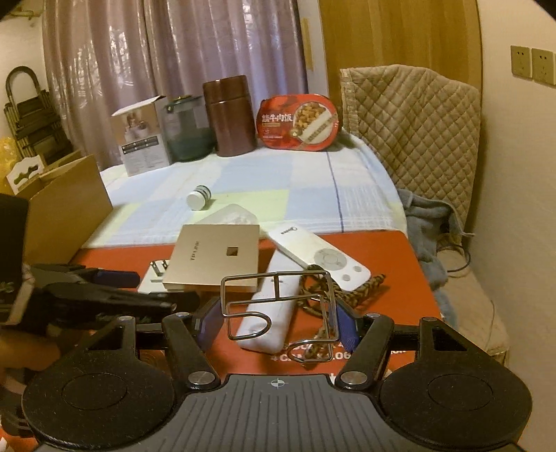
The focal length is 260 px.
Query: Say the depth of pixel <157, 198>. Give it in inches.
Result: about 19 in
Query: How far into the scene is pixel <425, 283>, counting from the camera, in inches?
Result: about 9 in
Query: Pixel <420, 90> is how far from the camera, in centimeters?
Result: about 51 cm
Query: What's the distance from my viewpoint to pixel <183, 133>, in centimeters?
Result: about 58 cm
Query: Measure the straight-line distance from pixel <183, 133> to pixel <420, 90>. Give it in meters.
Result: about 0.62 m
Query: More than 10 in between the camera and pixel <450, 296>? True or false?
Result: true
